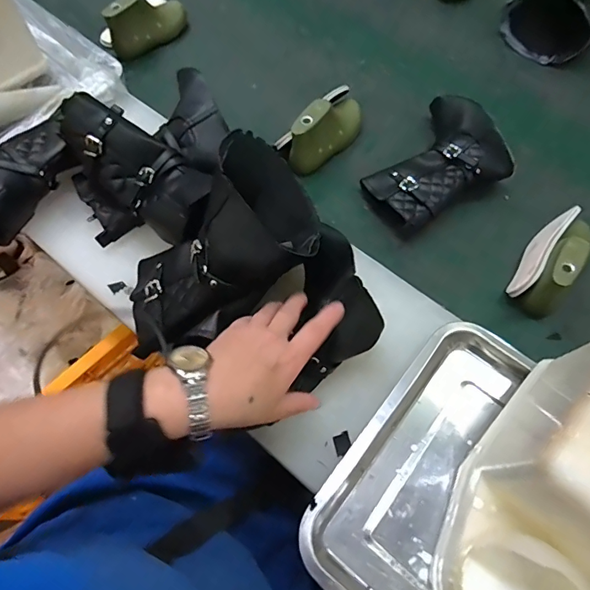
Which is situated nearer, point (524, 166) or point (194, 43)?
point (524, 166)

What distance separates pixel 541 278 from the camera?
1.732 ft

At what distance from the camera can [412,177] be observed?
597 mm

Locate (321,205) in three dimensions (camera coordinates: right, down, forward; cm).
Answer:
(3.8, -12.5, 62.4)

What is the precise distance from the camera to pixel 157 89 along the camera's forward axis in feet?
2.481

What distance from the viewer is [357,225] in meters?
0.605

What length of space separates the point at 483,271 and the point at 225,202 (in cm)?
37.5

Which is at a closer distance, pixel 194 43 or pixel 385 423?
pixel 385 423

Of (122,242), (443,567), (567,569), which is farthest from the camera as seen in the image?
(122,242)

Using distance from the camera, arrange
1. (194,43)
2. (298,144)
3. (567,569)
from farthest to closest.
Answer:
(194,43) > (298,144) > (567,569)

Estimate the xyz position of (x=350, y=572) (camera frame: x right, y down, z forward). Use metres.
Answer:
(0.048, 0.239, 0.383)

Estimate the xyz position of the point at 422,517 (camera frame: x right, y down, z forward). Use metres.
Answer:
(0.115, 0.202, 0.403)

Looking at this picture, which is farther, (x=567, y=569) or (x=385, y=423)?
(x=385, y=423)

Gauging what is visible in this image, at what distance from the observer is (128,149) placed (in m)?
0.488

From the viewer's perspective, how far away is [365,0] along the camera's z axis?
873 mm

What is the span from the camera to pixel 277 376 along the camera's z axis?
0.339 meters

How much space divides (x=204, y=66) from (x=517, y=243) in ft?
1.895

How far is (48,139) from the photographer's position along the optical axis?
536 mm

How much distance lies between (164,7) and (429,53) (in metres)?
0.473

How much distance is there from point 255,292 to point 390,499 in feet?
0.752

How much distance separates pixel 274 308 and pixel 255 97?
486 mm

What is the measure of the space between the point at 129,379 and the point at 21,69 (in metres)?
0.548

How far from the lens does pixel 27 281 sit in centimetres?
84.6
